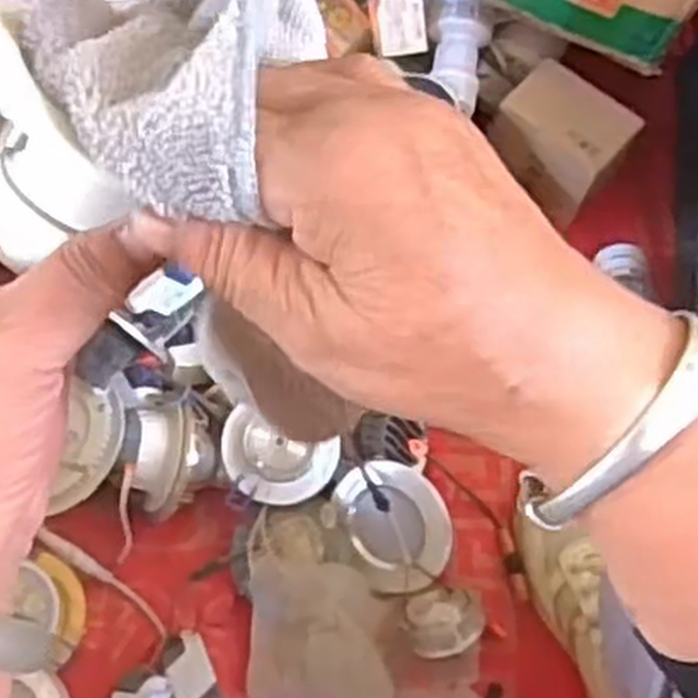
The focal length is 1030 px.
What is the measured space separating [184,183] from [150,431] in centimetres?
56.5

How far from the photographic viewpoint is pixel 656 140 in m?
0.944

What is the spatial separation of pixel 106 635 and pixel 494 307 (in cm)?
64.6

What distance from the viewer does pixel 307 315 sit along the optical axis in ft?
0.768

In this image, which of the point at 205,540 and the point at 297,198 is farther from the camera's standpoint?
the point at 205,540

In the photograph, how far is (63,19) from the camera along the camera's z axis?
255 mm

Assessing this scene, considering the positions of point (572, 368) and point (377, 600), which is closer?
point (572, 368)

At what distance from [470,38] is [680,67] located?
22.1 cm

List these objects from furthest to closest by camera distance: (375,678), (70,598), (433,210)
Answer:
1. (70,598)
2. (375,678)
3. (433,210)

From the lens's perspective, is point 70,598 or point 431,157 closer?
point 431,157

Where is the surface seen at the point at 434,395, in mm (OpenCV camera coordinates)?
(19, 10, 229)

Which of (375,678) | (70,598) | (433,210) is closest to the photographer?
(433,210)

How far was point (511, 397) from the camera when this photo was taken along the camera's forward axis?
0.230m

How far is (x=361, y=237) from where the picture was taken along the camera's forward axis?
22.1 cm

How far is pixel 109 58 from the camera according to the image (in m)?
0.240

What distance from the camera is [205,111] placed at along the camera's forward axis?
222mm

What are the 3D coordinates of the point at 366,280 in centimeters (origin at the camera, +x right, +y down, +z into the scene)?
(0.4, -1.5, 22.1)

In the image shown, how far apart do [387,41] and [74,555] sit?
50.0cm

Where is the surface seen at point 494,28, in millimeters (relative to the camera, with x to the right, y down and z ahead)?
(132, -291, 926)

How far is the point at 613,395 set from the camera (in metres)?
0.234

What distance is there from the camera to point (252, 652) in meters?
0.782

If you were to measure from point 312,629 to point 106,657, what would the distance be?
0.158m
